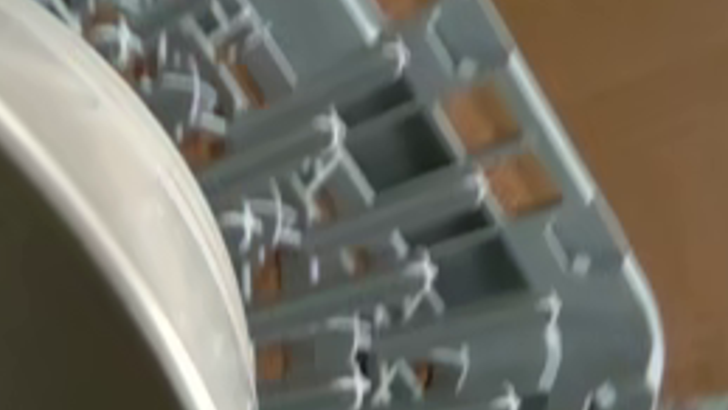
Query: depth of the surface at (594, 144)
Use metres. Reply in plain English.
Result: That's 0.531 m.
Query: Which is the far one, the surface at (566, 88) or the surface at (406, 341)? Reply in plain English.
Result: The surface at (566, 88), I'd say.
Query: Let me check the distance from the surface at (521, 223) to the surface at (611, 80). Use metres. Reply in plain English.
Result: About 0.161 m apart.
